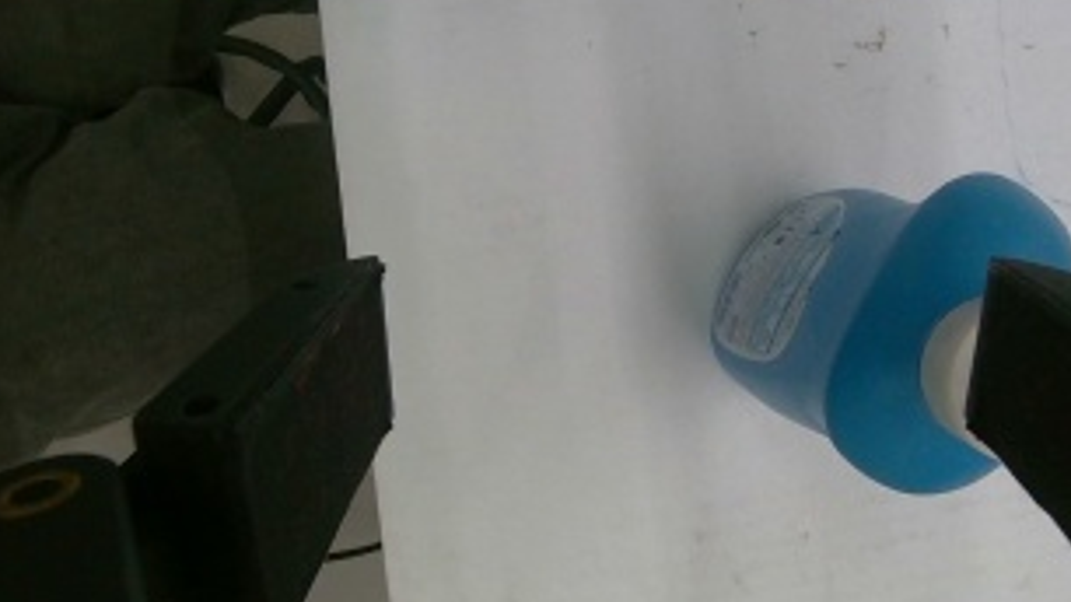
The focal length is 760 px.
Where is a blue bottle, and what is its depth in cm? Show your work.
Position in the image: (852, 285)
Opposite edges: (832, 440), (933, 194)
Size in the image = sqrt((933 - 832)^2 + (440 - 194)^2) = 266 px
Actual size ≈ 6.6 cm
Depth = focal length * actual size / size in the image = 760 * 6.6 / 266 = 18.9 cm
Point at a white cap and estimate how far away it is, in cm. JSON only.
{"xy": [957, 334], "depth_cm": 15.6}
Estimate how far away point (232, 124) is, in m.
0.46
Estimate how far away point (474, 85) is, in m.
0.33
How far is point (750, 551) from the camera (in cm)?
34.4
